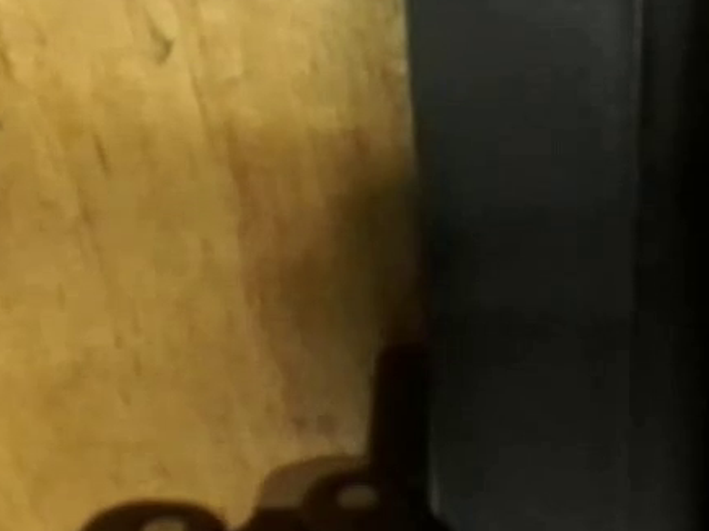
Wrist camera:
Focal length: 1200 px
(1) Of the spot at pixel [258, 313] and the spot at pixel [510, 15], which lies nearer to the camera?
Solution: The spot at pixel [510, 15], I think.
(2) The spot at pixel [139, 528] and the long grooved matte-black board at pixel [683, 294]: which of them is farther from the lens?
Solution: The long grooved matte-black board at pixel [683, 294] is deeper.
(3) Could you estimate how far the spot at pixel [641, 207] is from the camera?
Solution: About 14.1 cm.
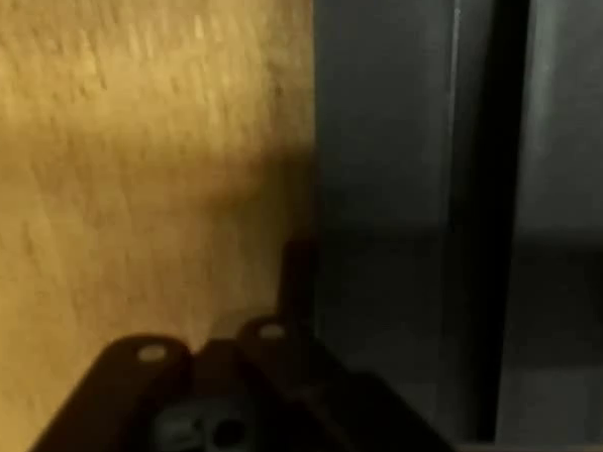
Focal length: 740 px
(4) Of the held board at pixel [387, 97] and the spot at pixel [220, 211], which lies nearer to the camera?
Solution: The held board at pixel [387, 97], I think.
(5) Could you estimate how far the spot at pixel [573, 315] is from the camera?
Solution: About 14.3 cm.
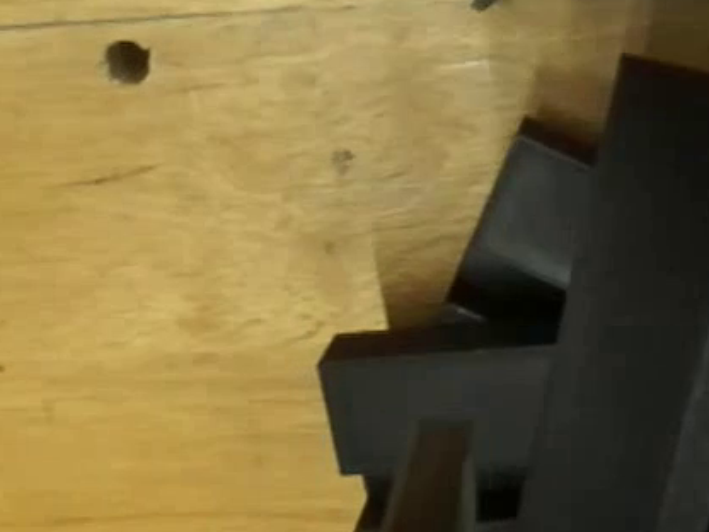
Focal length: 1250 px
(6) Of the top board at pixel [629, 338] and the spot at pixel [186, 312], which lies nearer to the camera?
Solution: The top board at pixel [629, 338], I think.
(7) Could you estimate how far the spot at pixel [138, 251] is from the camera?
Solution: About 29.1 cm.
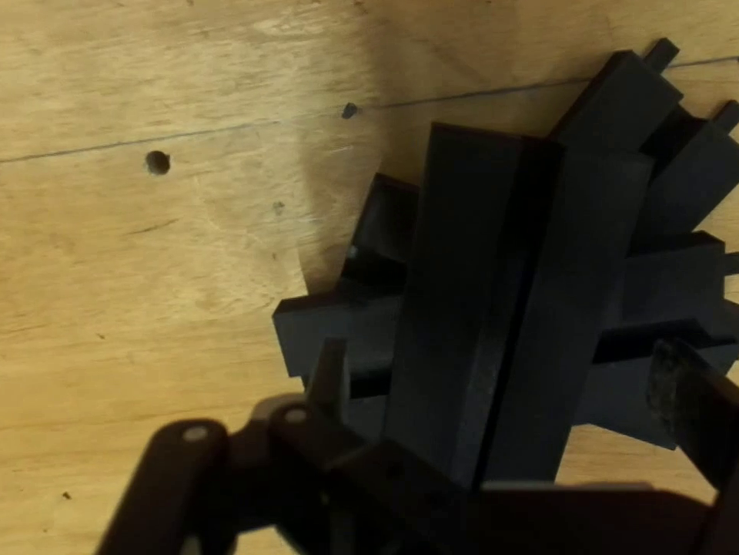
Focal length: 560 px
(8) Of the spot at pixel [229, 299] and the top black board at pixel [493, 301], which lies nearer to the camera?
Solution: The top black board at pixel [493, 301], I think.
(9) Could you estimate how far the tabletop at pixel [131, 346] is from the camera?
Solution: About 25.2 cm.
